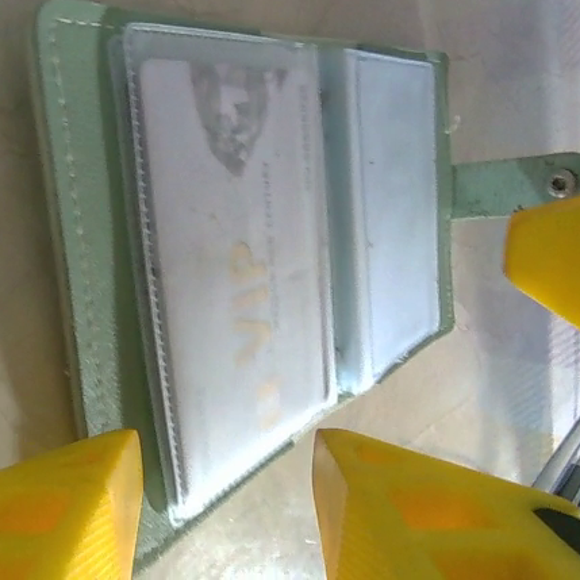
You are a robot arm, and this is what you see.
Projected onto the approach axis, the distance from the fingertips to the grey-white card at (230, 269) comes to 0.030 m.
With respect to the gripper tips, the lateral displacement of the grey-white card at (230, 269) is 0.001 m right.
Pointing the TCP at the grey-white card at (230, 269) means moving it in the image up.
